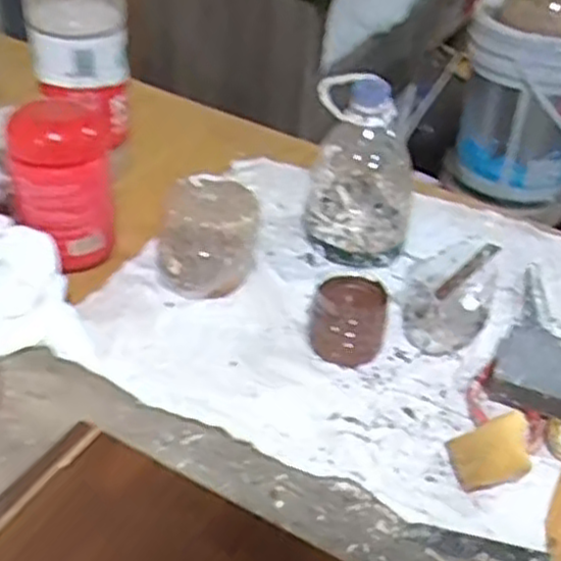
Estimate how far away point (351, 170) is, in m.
0.707
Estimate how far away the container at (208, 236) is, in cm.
70.6
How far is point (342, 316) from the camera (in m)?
0.634
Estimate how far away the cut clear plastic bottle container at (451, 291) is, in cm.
68.3
